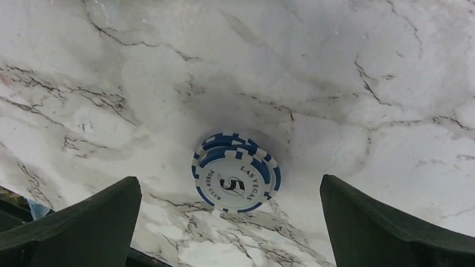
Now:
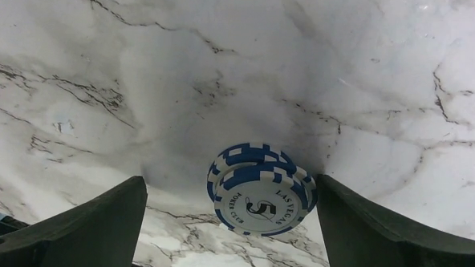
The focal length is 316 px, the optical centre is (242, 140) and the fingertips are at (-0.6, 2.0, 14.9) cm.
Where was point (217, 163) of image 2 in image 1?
[198, 149]
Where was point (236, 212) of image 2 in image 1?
[213, 189]
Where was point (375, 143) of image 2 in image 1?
[325, 127]
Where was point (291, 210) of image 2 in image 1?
[256, 185]
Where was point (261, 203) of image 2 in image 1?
[231, 179]
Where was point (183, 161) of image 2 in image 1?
[174, 152]
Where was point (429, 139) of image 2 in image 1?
[370, 121]
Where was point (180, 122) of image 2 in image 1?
[168, 118]
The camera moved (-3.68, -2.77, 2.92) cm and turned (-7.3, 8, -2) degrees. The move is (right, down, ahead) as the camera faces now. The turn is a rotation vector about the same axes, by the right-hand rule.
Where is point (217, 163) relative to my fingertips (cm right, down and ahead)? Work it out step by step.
Match in image 1: (198, 149)
Lens distortion: small
With the camera's turn undone = (198, 149) rotated by (7.3, -8, 2) degrees = (152, 106)
Shift in x = 152 - 217 = -65 px
Pixels from centre = 152 - 242 = -90 px
Depth = (focal length * move right - pixels from centre * move ahead) / shift = (316 * (-3.68) - (-90) * 2.92) / (-65) = (-1162.88 - (-262.8)) / (-65) = -900.08 / (-65) = 13.8 cm
Right of the camera = (x - centre x) * depth / focal length = (217 - 242) * 13.8 / 316 = -1.1 cm
Down from the camera = (y - centre y) * depth / focal length = (163 - 140) * 13.8 / 316 = 1.0 cm
Offset = (right, down, depth) - fingertips = (-1.1, 1.0, 13.8) - (-0.6, 2.0, 14.9) = (-0.5, -1.0, -1.1) cm
Between the fingers? maybe
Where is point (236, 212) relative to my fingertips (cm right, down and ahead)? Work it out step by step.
Match in image 1: (213, 189)
Lens distortion: small
With the camera's turn undone = (213, 189) rotated by (7.3, -8, 2) degrees = (167, 147)
Shift in x = 167 - 236 = -69 px
Pixels from centre = 167 - 242 = -75 px
Depth = (focal length * move right - pixels from centre * move ahead) / shift = (316 * (-3.68) - (-75) * 2.92) / (-69) = (-1162.88 - (-219)) / (-69) = -943.88 / (-69) = 13.7 cm
Right of the camera = (x - centre x) * depth / focal length = (236 - 242) * 13.7 / 316 = -0.3 cm
Down from the camera = (y - centre y) * depth / focal length = (212 - 140) * 13.7 / 316 = 3.1 cm
Offset = (right, down, depth) - fingertips = (-0.3, 3.1, 13.7) - (-0.6, 2.0, 14.9) = (0.3, 1.1, -1.2) cm
Between the fingers? yes
